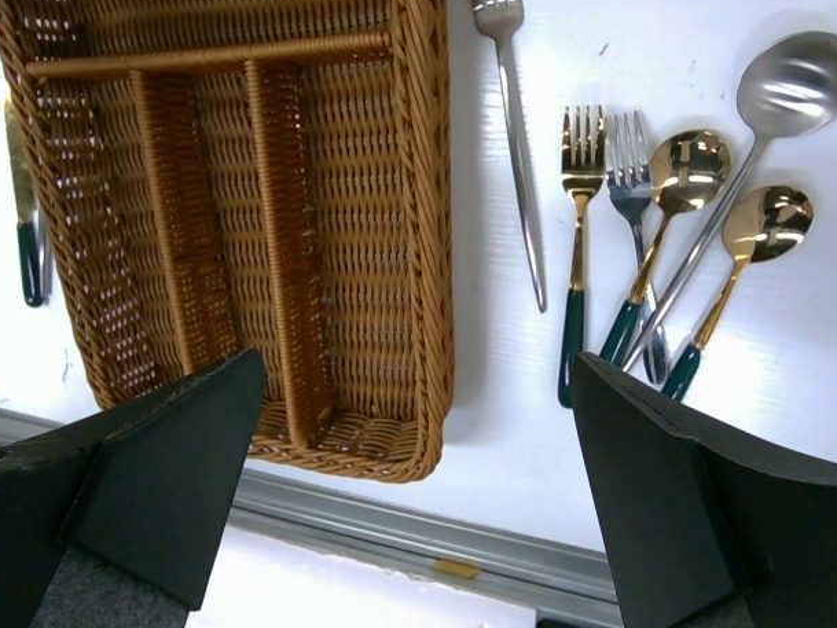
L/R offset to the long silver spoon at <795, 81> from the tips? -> Right by 17.9 cm.
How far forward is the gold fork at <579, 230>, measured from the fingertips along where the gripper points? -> About 15.8 cm.
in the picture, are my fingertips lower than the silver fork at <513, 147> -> Yes.
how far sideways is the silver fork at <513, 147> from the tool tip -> Right by 5.1 cm.
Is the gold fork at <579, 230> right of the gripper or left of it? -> Right.
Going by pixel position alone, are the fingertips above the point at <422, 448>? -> Yes.
